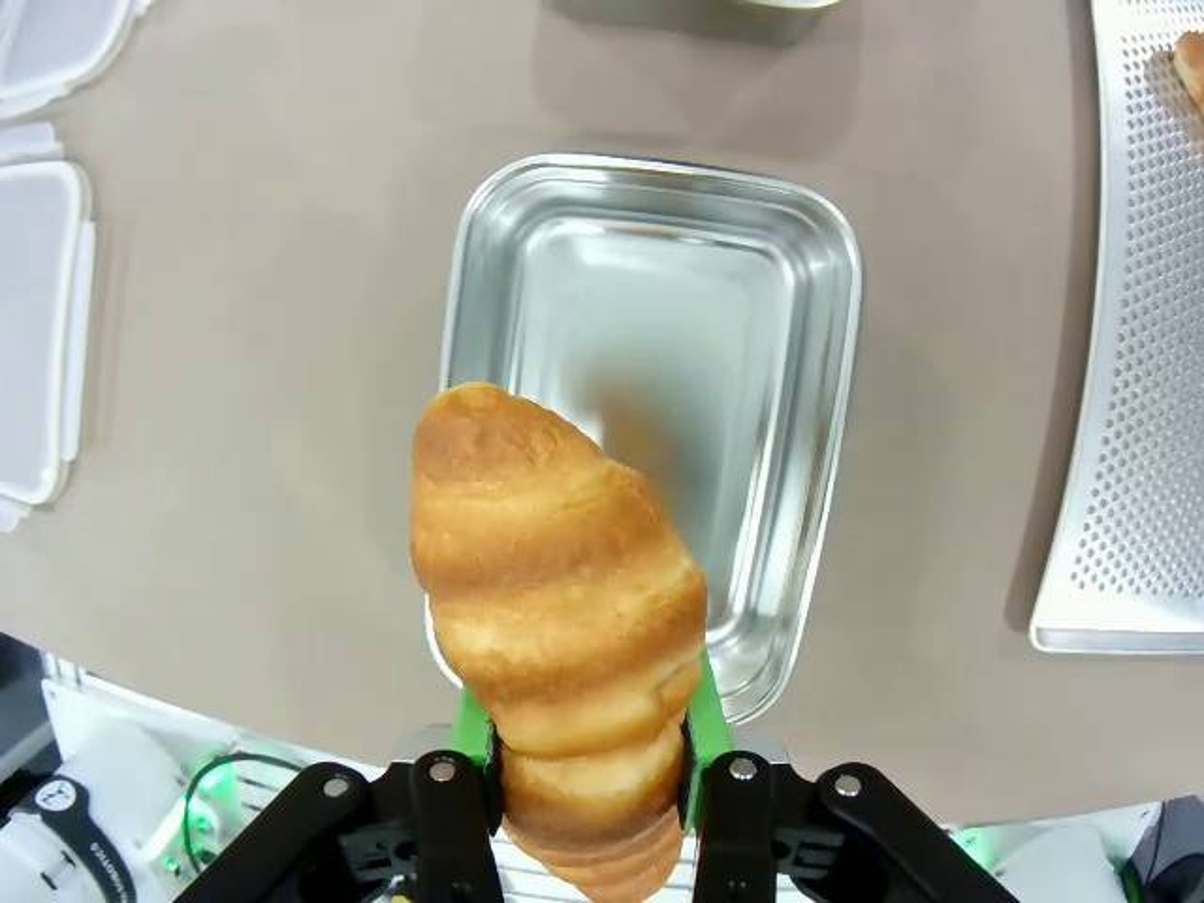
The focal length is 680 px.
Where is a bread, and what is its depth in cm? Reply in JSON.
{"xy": [555, 602], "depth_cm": 10.7}
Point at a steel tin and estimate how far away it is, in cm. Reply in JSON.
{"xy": [753, 377], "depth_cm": 25.7}
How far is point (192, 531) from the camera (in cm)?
29.2
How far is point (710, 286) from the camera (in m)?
0.250
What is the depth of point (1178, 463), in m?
0.250
